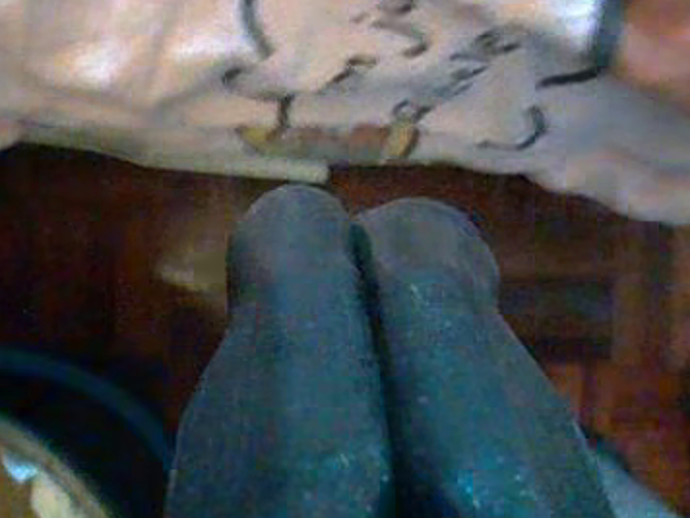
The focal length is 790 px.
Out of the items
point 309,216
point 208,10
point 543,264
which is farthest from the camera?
point 543,264

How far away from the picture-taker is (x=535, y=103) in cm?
29.6

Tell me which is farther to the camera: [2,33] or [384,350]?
[2,33]

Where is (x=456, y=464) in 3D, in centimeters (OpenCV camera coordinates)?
(0.8, 1.5, 5.9)

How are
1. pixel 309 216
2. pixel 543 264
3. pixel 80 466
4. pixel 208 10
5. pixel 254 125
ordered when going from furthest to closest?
pixel 543 264 → pixel 80 466 → pixel 254 125 → pixel 208 10 → pixel 309 216

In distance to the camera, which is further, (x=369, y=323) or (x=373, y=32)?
(x=373, y=32)

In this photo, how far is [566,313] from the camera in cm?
69.5

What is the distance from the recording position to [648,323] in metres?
0.696

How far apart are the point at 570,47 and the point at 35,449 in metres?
0.325

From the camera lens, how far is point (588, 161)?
0.327 metres

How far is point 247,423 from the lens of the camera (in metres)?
0.061

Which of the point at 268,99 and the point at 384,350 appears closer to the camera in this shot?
the point at 384,350

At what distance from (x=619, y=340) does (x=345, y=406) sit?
67.8cm

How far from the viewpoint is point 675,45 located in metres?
0.248

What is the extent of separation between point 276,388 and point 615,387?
684mm

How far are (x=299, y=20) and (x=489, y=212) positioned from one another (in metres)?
0.446

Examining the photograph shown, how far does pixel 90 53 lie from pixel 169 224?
424 millimetres

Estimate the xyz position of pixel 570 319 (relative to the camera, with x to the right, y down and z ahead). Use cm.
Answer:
(19.1, 5.1, 69.5)

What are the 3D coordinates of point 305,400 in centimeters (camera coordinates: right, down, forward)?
(-0.3, 1.1, 6.1)

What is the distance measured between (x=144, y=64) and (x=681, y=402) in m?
0.583

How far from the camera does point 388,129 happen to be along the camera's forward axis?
1.052ft

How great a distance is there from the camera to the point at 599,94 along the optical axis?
283mm

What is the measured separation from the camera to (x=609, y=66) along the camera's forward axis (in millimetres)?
255
